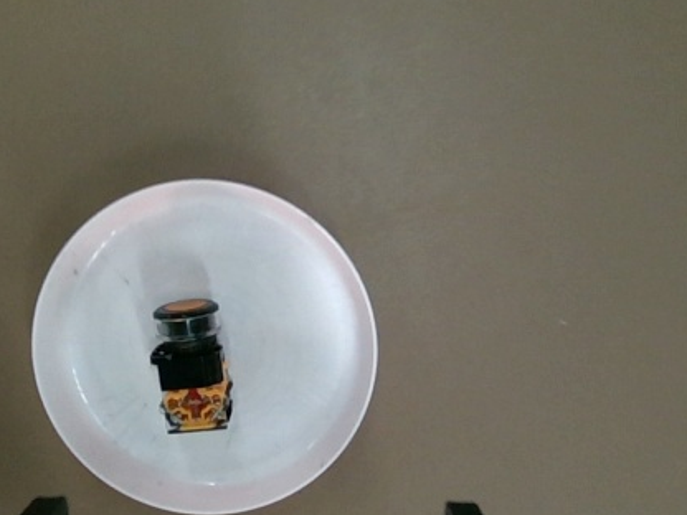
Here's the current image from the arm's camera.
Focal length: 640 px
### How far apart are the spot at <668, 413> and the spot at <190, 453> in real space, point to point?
27.4 cm

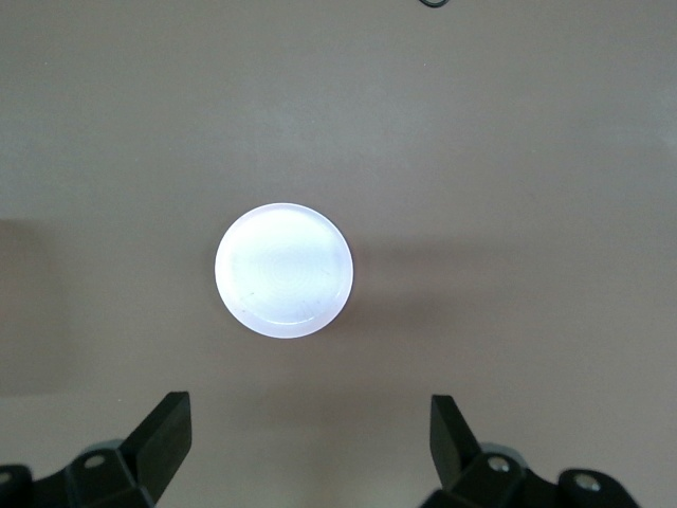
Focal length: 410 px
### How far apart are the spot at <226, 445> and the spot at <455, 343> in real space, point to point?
36.7 cm

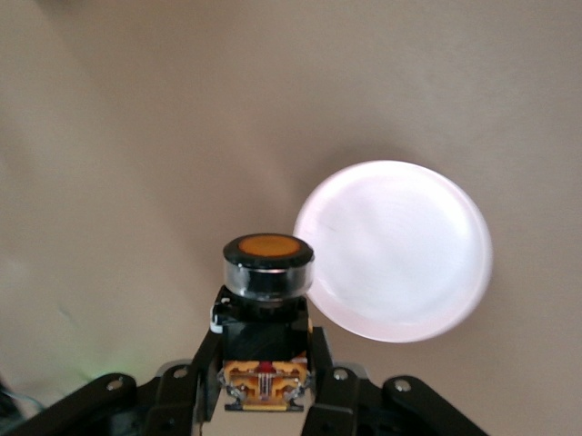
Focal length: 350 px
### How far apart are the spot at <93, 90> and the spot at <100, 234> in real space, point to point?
18.8 cm

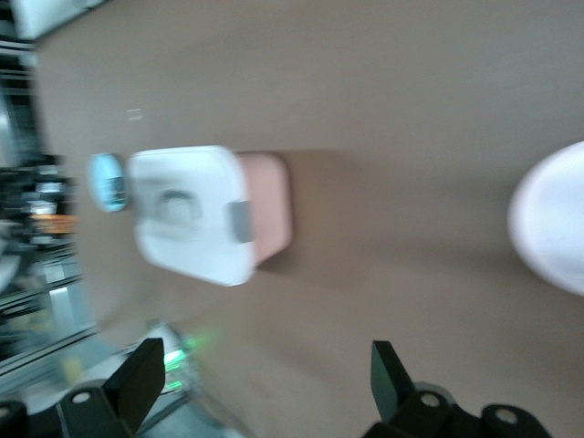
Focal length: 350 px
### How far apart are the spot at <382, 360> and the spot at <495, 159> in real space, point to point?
41.1 cm

